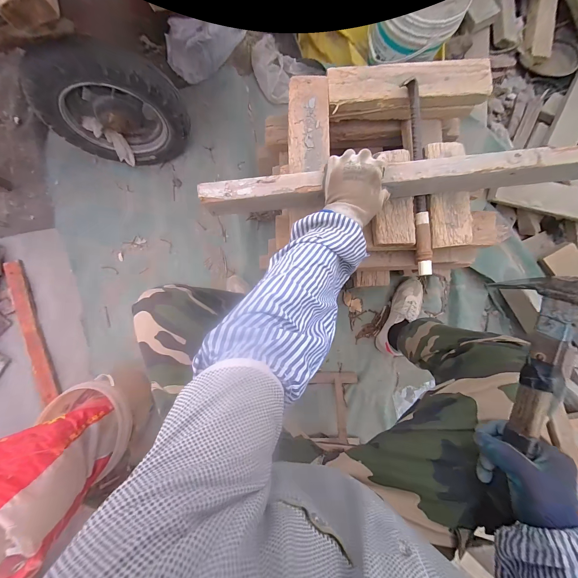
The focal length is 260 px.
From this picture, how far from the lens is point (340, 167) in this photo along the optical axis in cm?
42.4

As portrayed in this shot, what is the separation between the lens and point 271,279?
31.6 cm

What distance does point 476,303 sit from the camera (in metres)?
0.895

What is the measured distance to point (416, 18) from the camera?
0.744 metres

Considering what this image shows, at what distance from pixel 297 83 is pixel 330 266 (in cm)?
45.5

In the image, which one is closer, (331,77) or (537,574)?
(537,574)

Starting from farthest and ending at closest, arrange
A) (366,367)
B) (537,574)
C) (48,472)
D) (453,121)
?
(366,367)
(453,121)
(48,472)
(537,574)

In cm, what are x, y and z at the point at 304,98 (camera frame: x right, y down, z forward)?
(3.4, -40.8, 55.3)

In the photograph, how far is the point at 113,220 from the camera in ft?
3.056

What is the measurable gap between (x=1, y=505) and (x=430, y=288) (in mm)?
1175

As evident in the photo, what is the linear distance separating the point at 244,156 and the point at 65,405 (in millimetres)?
999

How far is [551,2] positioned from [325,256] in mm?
1408

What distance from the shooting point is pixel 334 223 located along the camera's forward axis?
1.306 feet

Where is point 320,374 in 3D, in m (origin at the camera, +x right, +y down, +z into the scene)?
(0.106, 0.284, 0.862)

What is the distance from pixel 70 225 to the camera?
928mm

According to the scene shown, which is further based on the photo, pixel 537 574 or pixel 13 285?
pixel 13 285

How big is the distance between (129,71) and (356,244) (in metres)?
0.718

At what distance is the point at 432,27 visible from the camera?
0.754 meters

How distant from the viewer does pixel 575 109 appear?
891 millimetres

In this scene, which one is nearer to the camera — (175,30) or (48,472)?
(48,472)

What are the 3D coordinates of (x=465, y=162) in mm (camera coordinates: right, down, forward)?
(316, -226, 463)

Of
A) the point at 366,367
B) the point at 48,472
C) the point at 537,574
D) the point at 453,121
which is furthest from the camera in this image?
the point at 366,367

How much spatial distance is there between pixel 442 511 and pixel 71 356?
1.106m
